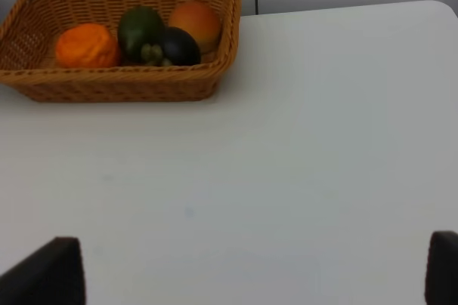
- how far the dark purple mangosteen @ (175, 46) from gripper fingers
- The fingertips are 16.9 inches from the dark purple mangosteen @ (175, 46).
